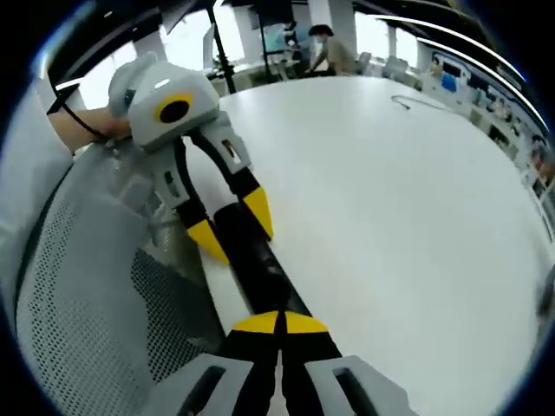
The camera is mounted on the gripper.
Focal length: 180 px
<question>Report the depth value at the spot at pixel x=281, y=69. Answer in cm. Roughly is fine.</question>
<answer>Approximately 153 centimeters.</answer>
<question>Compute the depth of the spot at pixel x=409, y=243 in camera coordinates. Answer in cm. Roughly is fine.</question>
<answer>Approximately 15 centimeters.</answer>
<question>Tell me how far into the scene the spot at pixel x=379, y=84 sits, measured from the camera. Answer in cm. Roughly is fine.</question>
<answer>Approximately 57 centimeters.</answer>
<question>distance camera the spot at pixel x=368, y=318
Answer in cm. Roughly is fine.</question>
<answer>Approximately 12 centimeters.</answer>
